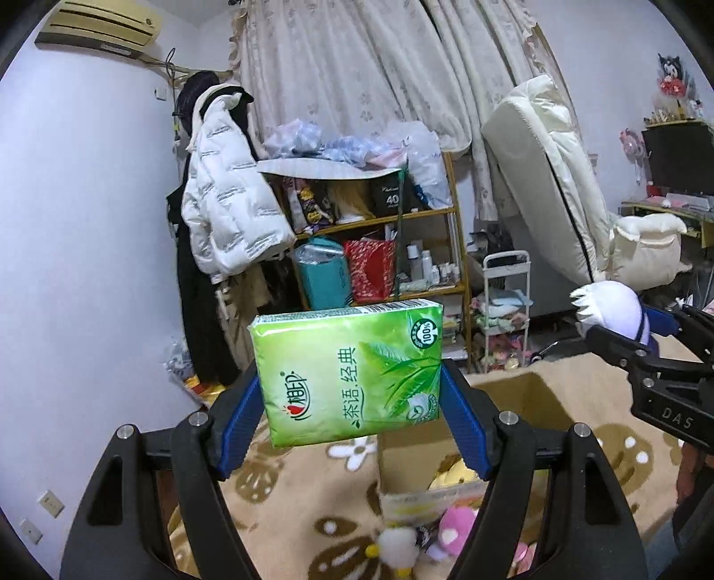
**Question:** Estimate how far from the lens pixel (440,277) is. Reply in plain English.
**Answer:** 115.4 cm or so.

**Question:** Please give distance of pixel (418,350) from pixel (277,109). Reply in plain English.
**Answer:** Best guess: 143.8 cm.

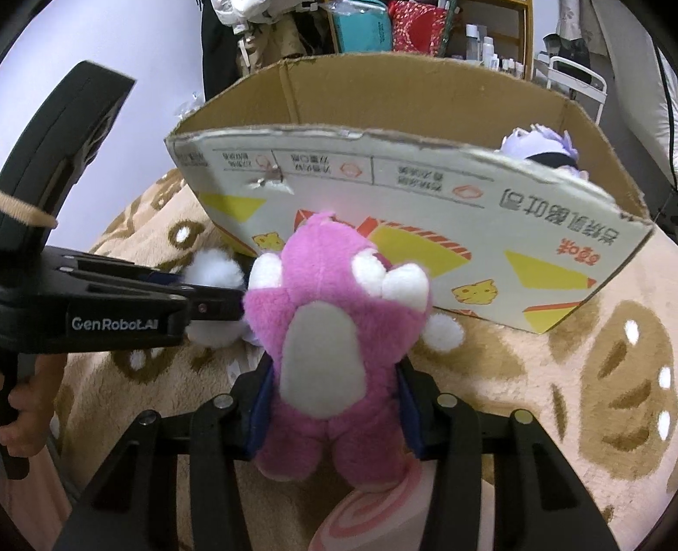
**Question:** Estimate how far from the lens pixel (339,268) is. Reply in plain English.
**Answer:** 10.0 cm or so.

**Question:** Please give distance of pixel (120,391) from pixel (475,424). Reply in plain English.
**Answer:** Best guess: 23.6 cm.

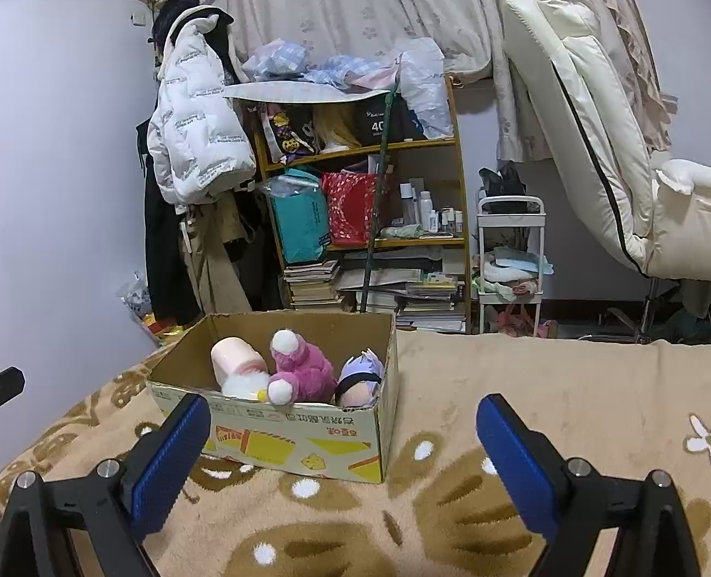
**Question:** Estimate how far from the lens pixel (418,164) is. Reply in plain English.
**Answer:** 120.0 cm or so.

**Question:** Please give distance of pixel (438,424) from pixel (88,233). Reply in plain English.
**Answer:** Best guess: 136.4 cm.

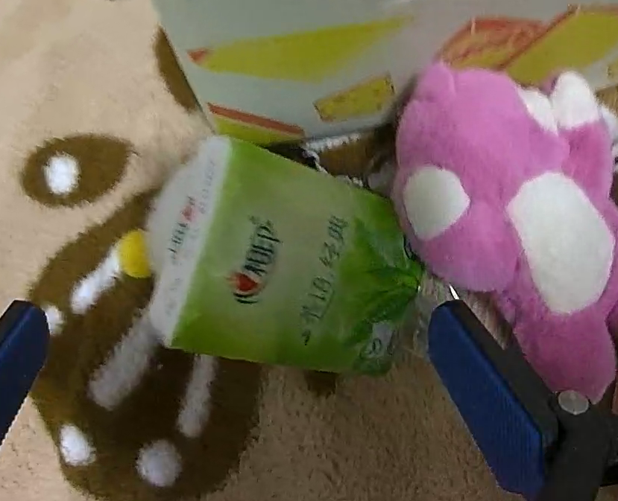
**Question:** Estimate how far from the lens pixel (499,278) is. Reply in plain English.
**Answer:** 12.1 cm or so.

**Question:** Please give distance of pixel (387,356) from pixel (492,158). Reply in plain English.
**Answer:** Best guess: 6.5 cm.

